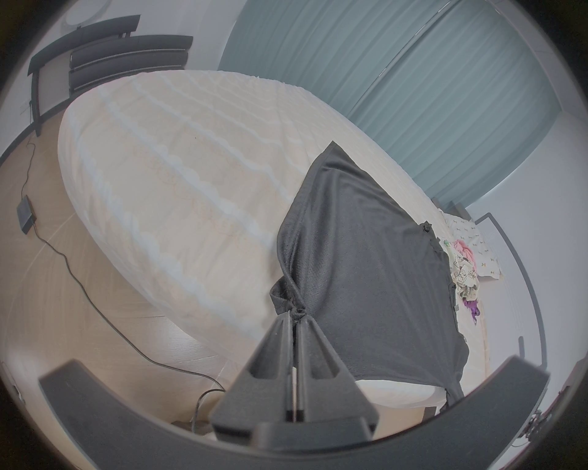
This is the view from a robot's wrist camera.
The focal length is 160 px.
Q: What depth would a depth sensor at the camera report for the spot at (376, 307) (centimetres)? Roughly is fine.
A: 17 cm.
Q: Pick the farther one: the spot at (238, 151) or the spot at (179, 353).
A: The spot at (179, 353).
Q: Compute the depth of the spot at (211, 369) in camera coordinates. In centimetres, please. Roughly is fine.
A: 35 cm.
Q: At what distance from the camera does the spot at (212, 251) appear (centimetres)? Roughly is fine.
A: 12 cm.
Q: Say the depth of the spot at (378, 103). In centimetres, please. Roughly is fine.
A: 108 cm.
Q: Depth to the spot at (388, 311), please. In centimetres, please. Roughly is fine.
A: 18 cm.
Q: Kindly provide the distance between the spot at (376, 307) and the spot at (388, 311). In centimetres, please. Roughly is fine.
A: 3 cm.
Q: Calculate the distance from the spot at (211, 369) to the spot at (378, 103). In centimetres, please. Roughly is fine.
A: 202 cm.
